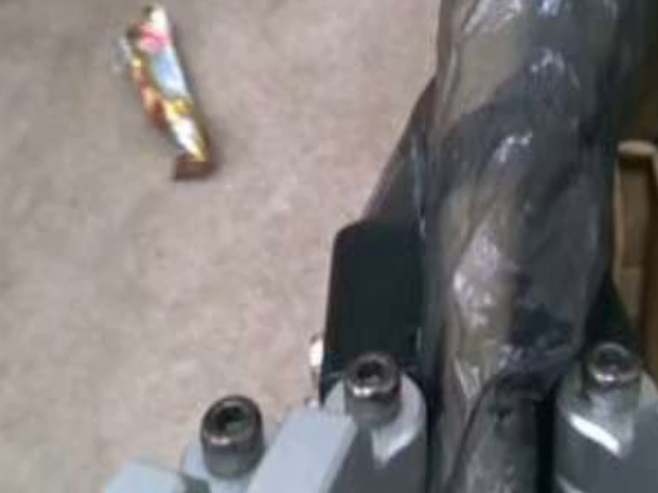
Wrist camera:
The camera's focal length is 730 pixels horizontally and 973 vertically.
<question>I'd like the distance from the camera to the spot at (39, 54).</question>
<answer>Close to 87.8 cm.</answer>
<question>I'd like the distance from the camera to the spot at (217, 290).</question>
<answer>Close to 66.7 cm.</answer>
<question>I'd like the distance from the camera to the spot at (83, 196).</question>
<answer>Close to 75.0 cm.</answer>
<question>I'd like the distance from the camera to the spot at (25, 361).</question>
<answer>Close to 66.0 cm.</answer>
<question>I'd like the distance from the camera to the spot at (5, 157).</question>
<answer>Close to 79.5 cm.</answer>
<question>I'd like the distance from the camera to the spot at (163, 431).</question>
<answer>Close to 60.6 cm.</answer>
